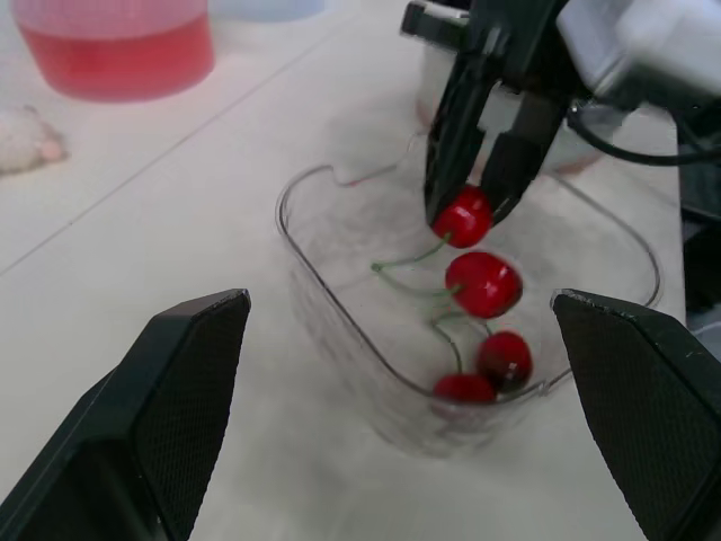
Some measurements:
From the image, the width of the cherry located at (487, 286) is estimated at 31 millimetres.
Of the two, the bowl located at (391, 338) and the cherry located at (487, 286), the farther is the bowl.
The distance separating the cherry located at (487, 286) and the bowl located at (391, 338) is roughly 79 millimetres.
